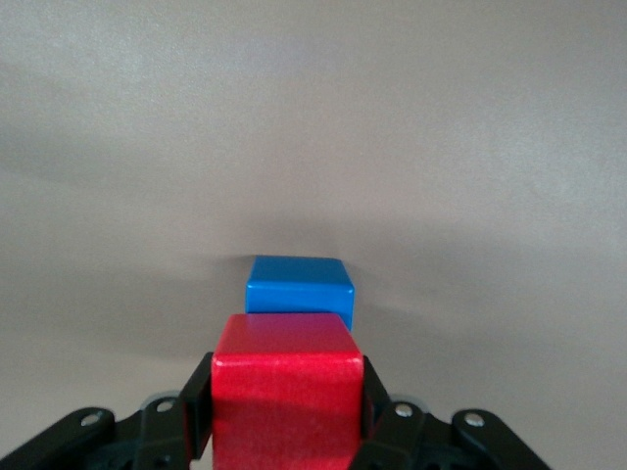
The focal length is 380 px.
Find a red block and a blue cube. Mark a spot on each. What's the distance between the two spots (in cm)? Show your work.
Red block: at (286, 401), depth ≈ 12.8 cm
Blue cube: at (299, 286), depth ≈ 17.3 cm
Offset across the image ≈ 3.4 cm
Depth offset = 17.3 − 12.8 = 4.5 cm
Distance = √(offset across the image² + depth offset²) = √(3.4² + 4.5²) = 5.6 cm
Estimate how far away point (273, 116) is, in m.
0.20
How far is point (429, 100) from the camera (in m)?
0.20
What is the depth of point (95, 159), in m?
0.20
